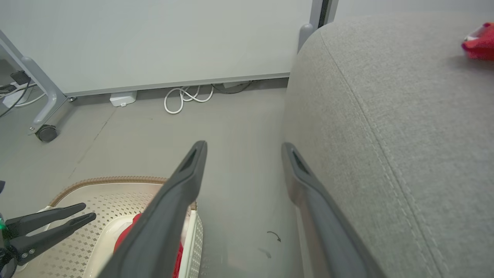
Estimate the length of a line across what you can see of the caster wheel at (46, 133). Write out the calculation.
True size ≈ 6.6 cm
Edges: (40, 140), (54, 126)
Size in pixels = √((54 − 40)² + (140 − 126)²) = 20 px
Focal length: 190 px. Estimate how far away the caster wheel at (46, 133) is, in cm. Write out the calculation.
Depth = focal length × true size ÷ size in pixels = 190 × 6.6 ÷ 20 = 62.7 cm
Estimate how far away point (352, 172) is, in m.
0.162
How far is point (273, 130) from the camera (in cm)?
61.4
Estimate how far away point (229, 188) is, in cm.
49.5
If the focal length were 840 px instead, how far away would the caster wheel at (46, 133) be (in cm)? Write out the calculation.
Depth = focal length × true size ÷ size in pixels = 840 × 6.6 ÷ 20 = 277.2 cm
